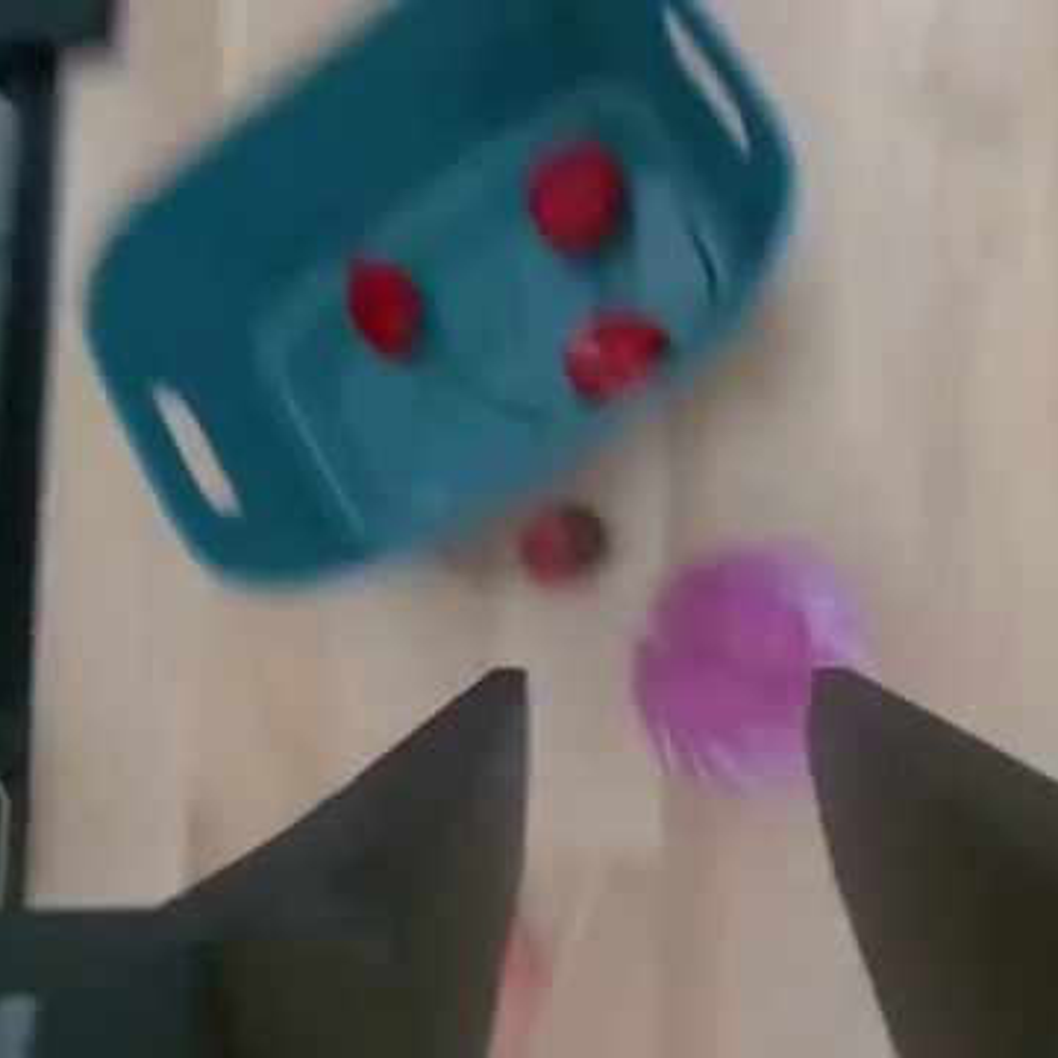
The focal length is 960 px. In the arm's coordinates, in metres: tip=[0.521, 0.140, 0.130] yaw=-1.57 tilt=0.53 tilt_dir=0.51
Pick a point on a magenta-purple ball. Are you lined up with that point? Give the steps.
Magenta-purple ball: pixel (747, 648)
Where the gripper would land: (769, 668)
Error right in the picture ≈ -0.004 m
Error up in the picture ≈ 0.004 m
Picture right, in the arm's axes = (cos(yaw), sin(yaw)) = (cos(-1.57), sin(-1.57)) = (0.001, -1.000)
Picture up, in the arm's axes = (-sin(yaw), cos(yaw)) = (1.000, 0.001)
Move = error right × picture right + error up × picture up = -0.004 × (0.001, -1.000) + 0.004 × (1.000, 0.001) = (0.004, 0.004) m
New position = tip + move = (0.521, 0.140) + (0.004, 0.004) = (0.525, 0.144) m
Length of the move = √(0.004² + 0.004²) = 0.006 m
Lined up (within 0.02 m)? 0.006 < 0.02, so yes
